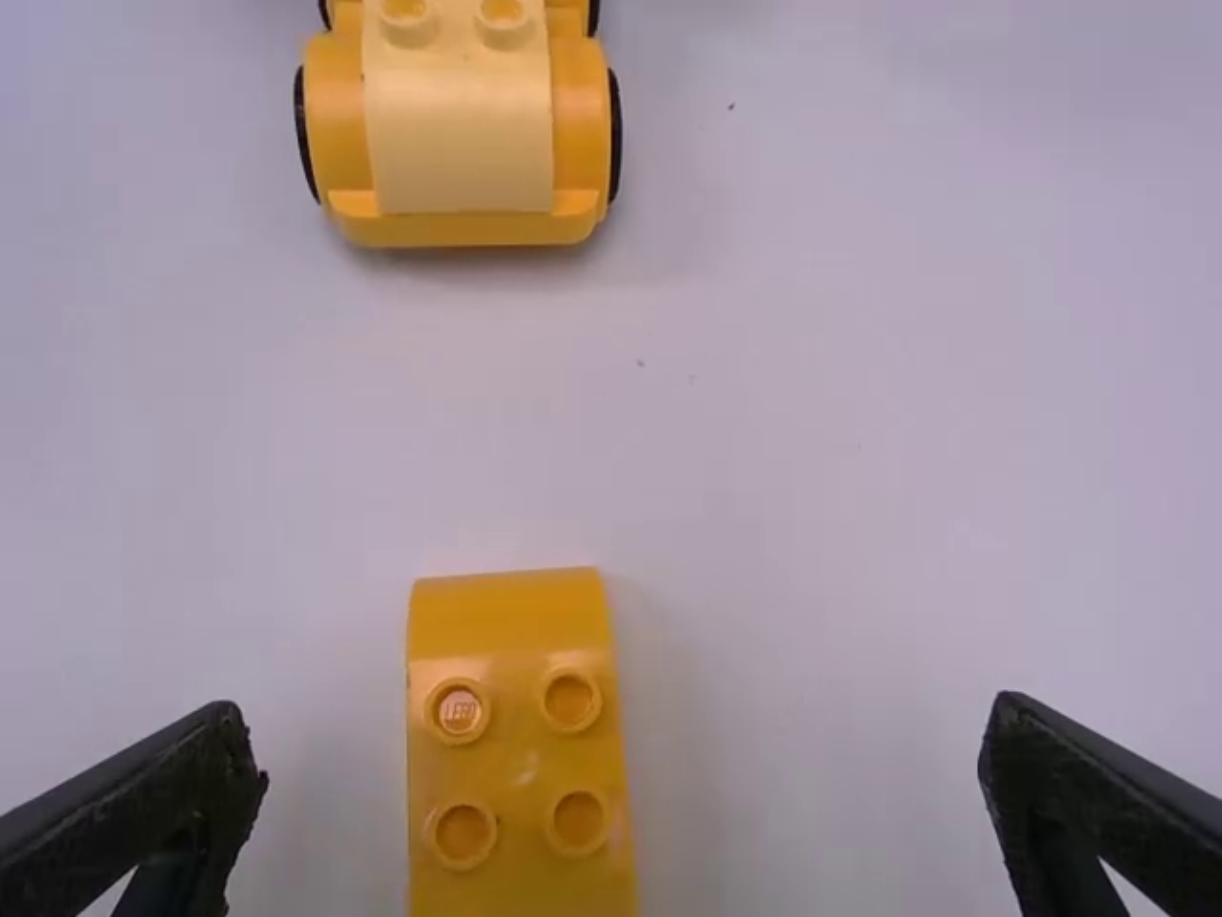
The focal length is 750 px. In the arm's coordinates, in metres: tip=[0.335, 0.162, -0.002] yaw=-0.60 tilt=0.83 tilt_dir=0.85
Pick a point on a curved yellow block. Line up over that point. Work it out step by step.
Curved yellow block: pixel (512, 747)
Spot straight below the gripper: (607, 743)
Gap right in the picture ~ -0.014 m
Gap up in the picture ~ 0.000 m
Picture right, in the arm's axes = (cos(yaw), sin(yaw)) = (cos(-0.60), sin(-0.60)) = (0.825, -0.565)
Picture up, in the arm's axes = (-sin(yaw), cos(yaw)) = (0.565, 0.825)
Move = gap right * picture right + gap up * picture up = -0.014 * (0.825, -0.565) + 0.000 * (0.565, 0.825) = (-0.012, 0.008) m
Target = tip + move = (0.335, 0.162) + (-0.012, 0.008) = (0.323, 0.170) m
Length of the move = sqrt((-0.012)**2 + 0.008**2) = 0.014 m
Lined up before moving (within 0.02 m)? 0.014 < 0.02, so yes
